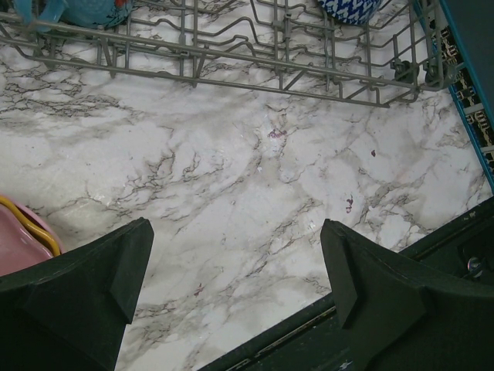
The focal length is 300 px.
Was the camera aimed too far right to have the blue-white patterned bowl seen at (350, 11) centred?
no
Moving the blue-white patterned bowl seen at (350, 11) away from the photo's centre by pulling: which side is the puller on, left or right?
right
